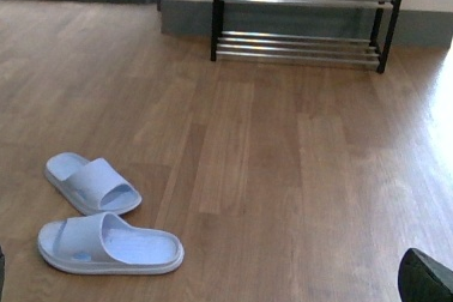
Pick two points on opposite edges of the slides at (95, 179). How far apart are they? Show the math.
Real size ~ 10.7 cm
Edges: (71, 204), (111, 164)
Size in pixels = sqrt((111 - 71)**2 + (204 - 164)**2) = 57 px
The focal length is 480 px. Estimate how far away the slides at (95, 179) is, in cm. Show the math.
Distance = focal length * real size / size in pixels = 480 * 10.7 / 57 = 90.1 cm
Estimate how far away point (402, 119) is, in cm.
115.8
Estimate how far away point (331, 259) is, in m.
0.77
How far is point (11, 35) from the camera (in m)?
1.71
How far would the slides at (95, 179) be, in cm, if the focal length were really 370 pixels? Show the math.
Distance = focal length * real size / size in pixels = 370 * 10.7 / 57 = 69.5 cm
